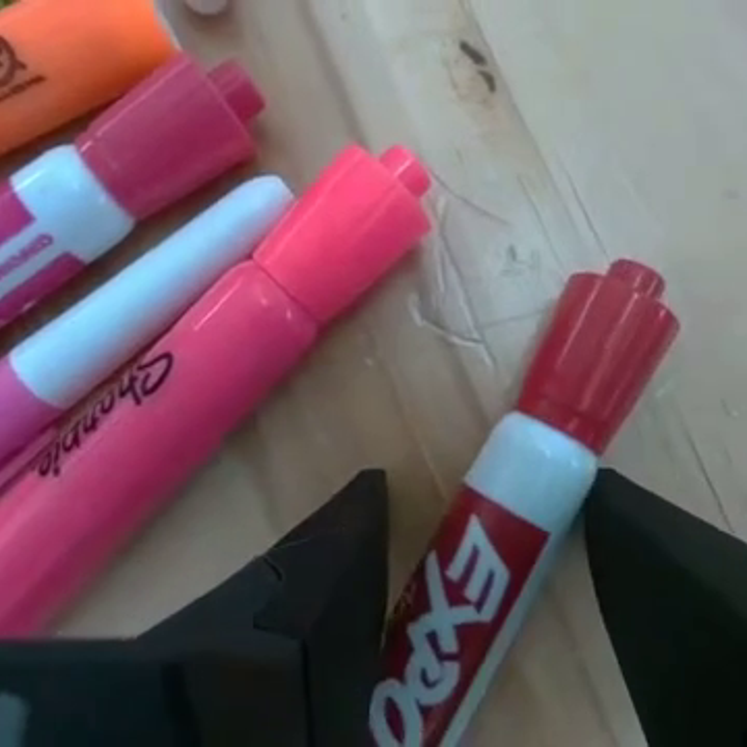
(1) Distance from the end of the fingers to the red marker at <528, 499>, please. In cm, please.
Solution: 1.3 centimeters
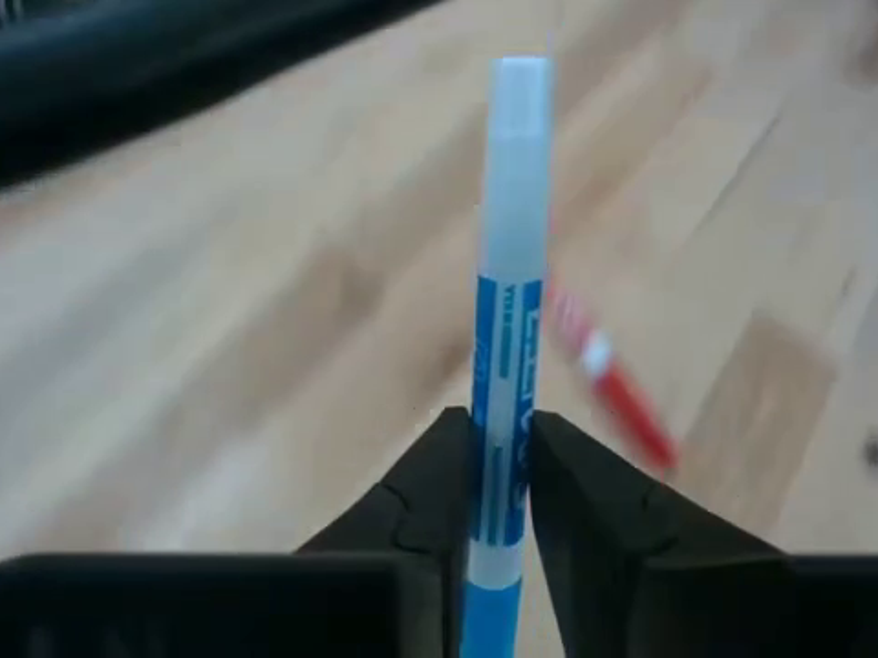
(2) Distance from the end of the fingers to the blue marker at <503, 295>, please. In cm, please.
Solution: 3.2 centimeters
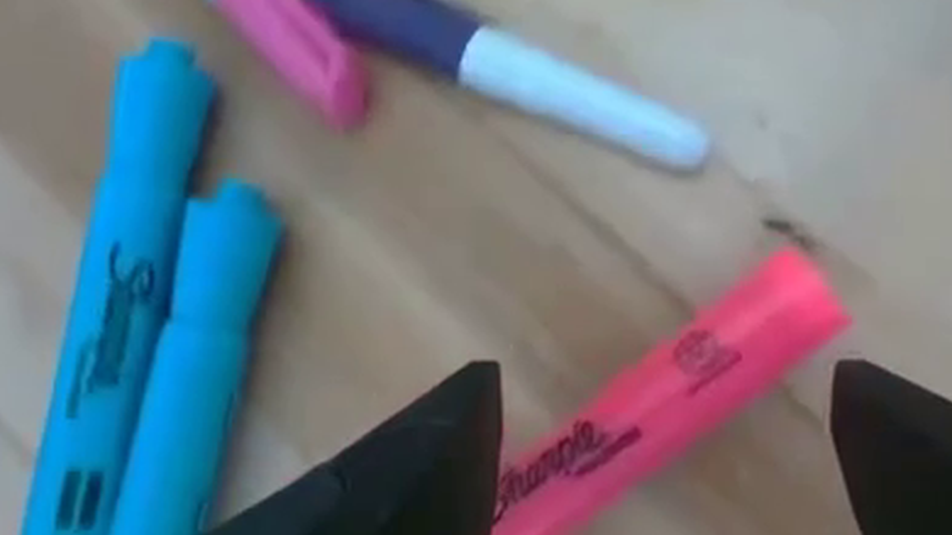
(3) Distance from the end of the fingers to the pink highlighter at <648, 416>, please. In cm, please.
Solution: 3.4 centimeters
